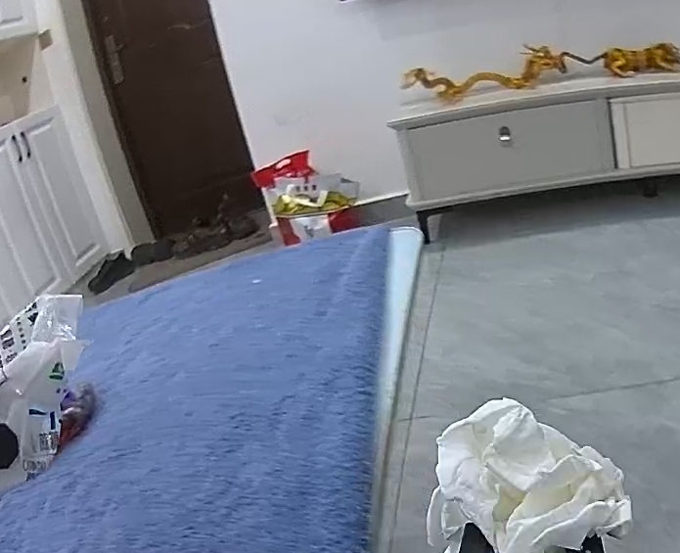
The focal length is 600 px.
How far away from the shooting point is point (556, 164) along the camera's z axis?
5.574 feet

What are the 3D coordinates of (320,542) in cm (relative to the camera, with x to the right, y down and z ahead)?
(-1.5, 12.9, 28.1)

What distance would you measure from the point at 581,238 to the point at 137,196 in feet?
8.06

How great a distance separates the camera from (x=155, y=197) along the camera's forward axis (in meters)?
3.21

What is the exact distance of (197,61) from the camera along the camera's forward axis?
2824 mm

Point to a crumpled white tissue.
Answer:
(532, 475)

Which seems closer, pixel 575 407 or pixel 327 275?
pixel 327 275

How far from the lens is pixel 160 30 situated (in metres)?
2.82

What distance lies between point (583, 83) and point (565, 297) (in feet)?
2.47

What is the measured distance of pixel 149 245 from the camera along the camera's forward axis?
294.3 centimetres

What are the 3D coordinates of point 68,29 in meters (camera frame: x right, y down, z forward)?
(-1.504, -1.310, 2.772)

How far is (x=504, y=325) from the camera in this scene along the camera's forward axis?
1.31 meters

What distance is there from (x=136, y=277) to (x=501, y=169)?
1843mm

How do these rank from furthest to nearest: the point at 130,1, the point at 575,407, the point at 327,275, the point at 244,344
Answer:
the point at 130,1, the point at 575,407, the point at 327,275, the point at 244,344

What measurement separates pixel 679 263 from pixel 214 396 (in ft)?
4.17

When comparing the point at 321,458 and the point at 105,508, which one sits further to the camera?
the point at 105,508

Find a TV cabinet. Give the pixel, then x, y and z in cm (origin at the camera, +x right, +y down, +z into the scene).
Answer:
[664, 132], at (91.6, -46.2, 156.7)

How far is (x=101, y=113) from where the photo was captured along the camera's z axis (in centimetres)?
300.7

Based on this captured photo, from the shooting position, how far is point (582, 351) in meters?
1.12
